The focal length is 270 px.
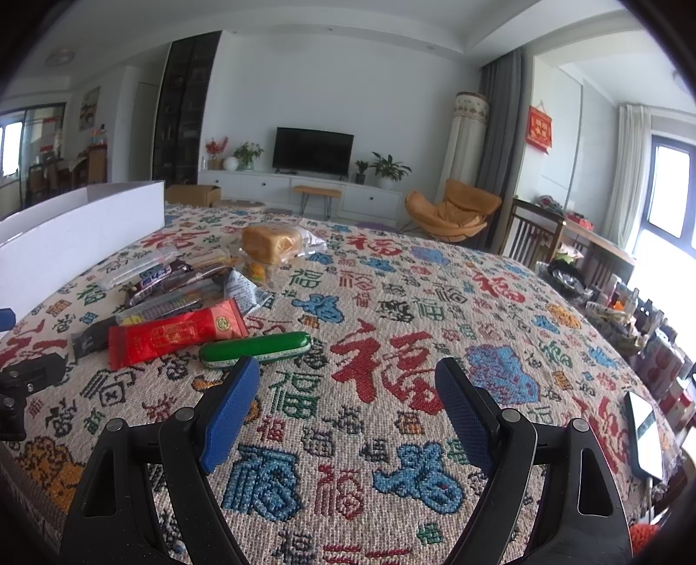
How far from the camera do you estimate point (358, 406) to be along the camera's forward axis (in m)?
0.19

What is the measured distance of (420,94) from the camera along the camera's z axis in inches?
93.06

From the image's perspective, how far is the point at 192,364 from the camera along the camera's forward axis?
0.634 ft

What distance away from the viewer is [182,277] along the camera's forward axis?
278 millimetres

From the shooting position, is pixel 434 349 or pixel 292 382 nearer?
pixel 292 382

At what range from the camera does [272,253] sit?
0.37 meters

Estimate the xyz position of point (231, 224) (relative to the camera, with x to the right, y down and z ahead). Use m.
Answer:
(-0.246, -0.137, 0.537)

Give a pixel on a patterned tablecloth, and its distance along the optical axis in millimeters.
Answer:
(391, 347), 265 millimeters

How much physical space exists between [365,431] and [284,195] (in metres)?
2.89

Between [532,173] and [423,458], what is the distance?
2.72 metres

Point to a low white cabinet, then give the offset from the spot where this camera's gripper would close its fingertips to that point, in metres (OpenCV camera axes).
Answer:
(265, 187), offset (-0.873, -1.140, 2.603)

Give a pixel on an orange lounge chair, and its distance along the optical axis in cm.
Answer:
(452, 210), 218.8 cm

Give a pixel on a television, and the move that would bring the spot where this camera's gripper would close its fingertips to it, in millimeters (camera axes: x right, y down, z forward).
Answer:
(312,148), offset (-351, -1575, 2547)

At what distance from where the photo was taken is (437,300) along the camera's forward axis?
0.38 meters

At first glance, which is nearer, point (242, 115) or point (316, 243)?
point (316, 243)

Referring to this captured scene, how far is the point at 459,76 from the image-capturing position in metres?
2.21

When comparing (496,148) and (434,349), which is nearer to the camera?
(434,349)

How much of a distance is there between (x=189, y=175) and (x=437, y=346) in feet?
11.35

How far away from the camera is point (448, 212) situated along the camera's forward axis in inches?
86.29

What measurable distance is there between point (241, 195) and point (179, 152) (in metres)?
1.10

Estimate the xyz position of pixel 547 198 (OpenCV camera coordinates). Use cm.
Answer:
(189.8, -84.1, 188.9)
